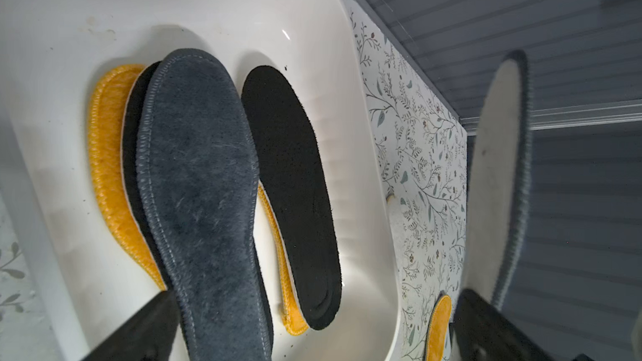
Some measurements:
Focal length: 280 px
- Which side of the orange-yellow insole at pixel (111,91) is the black insole at pixel (291,168) on, left or right?
= right
- Cutting the photo along a vertical line between the orange-yellow insole at pixel (111,91) and the black insole at pixel (291,168), which half, left or right, would the black insole at pixel (291,168) end up in?
= right
- If the two were slid sideways, each keeping its distance from the camera, until they overlapped in the picture, which of the orange-yellow insole at pixel (111,91) or the black insole at pixel (291,168) would be on top?
= the orange-yellow insole
- If the image is read out row by row starting from the top, is the black insole at pixel (291,168) reached after the orange-yellow insole at pixel (111,91)?
= yes
